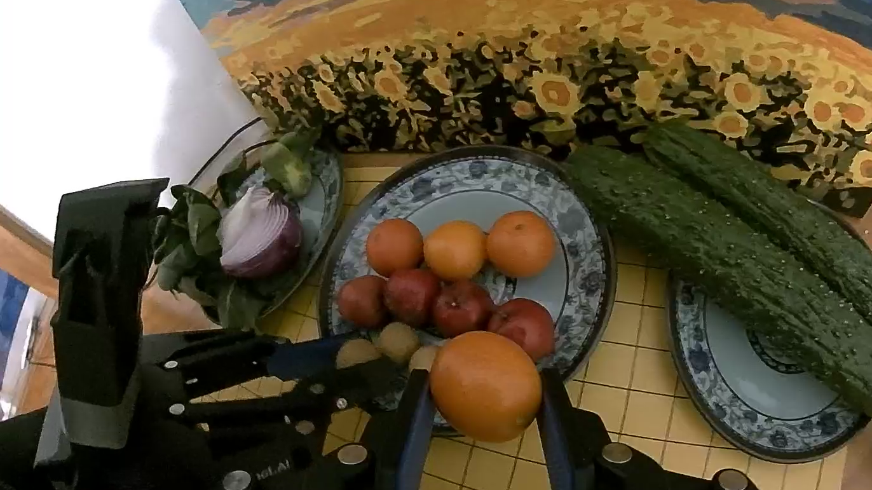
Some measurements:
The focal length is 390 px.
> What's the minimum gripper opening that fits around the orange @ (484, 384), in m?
0.032 meters
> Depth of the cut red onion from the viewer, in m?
0.228 meters
